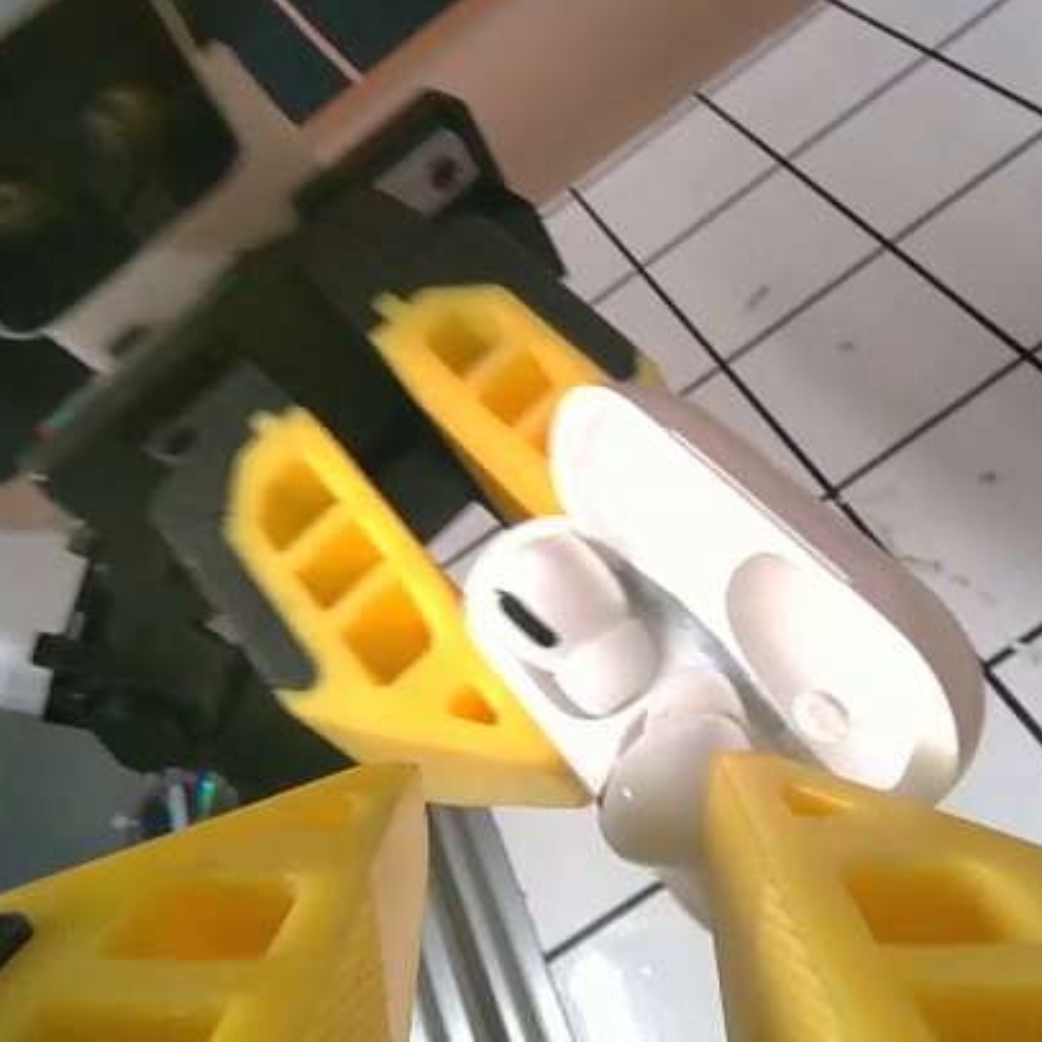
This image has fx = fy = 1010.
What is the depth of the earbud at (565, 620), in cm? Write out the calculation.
Real size ≈ 1.4 cm
Endpoints: (528, 663), (611, 569)
Apparent size = √((611 − 528)² + (663 − 569)²) = 125 px
Distance from the camera = focal length × real size / apparent size = 1010 × 1.4 / 125 = 11.3 cm
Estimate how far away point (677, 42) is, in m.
0.686
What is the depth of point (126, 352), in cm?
16.6
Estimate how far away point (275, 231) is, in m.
0.173
